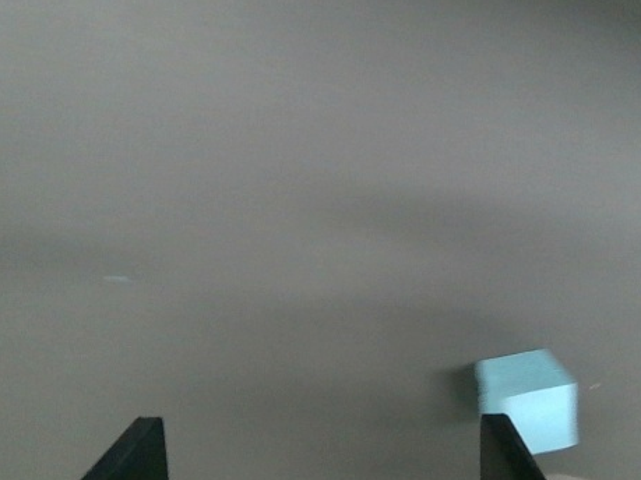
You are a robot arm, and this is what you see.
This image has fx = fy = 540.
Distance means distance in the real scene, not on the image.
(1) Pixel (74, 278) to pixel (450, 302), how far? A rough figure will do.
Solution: About 300mm.
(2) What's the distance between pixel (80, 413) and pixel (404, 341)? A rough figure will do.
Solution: About 279mm.
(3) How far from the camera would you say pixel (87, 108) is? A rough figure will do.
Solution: About 395mm.
